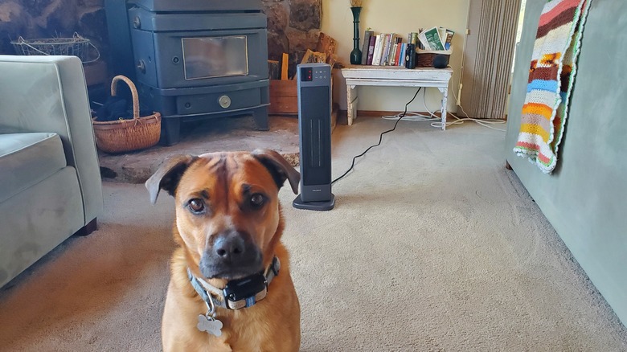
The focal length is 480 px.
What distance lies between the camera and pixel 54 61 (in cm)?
175

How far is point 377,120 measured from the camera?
3.95m

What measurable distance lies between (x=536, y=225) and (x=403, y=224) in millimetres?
573

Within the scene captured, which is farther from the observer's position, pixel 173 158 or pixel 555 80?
pixel 555 80

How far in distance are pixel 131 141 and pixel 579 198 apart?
7.24 ft

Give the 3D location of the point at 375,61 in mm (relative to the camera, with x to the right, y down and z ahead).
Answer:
(498, -915, 3805)

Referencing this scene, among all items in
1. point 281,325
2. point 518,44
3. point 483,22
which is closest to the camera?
point 281,325

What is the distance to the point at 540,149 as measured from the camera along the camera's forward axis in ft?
6.59

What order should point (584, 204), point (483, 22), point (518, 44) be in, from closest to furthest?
point (584, 204), point (518, 44), point (483, 22)

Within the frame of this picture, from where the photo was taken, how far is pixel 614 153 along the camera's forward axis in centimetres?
146

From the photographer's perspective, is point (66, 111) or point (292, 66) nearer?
point (66, 111)

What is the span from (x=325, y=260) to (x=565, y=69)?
1.17m

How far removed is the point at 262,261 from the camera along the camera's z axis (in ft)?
3.15

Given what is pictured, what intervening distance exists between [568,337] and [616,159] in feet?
1.81

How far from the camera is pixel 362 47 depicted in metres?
3.88

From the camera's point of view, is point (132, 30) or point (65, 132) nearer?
point (65, 132)

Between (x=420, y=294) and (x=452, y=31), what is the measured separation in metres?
2.73

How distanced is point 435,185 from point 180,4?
5.72 ft

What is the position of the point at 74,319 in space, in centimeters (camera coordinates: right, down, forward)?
(-73, 44, 145)

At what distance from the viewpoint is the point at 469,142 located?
3.30 meters

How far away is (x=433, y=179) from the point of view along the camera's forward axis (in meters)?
2.62

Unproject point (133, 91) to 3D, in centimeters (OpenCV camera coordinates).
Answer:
(-97, -46, 257)

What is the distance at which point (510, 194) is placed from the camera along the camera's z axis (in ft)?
7.86
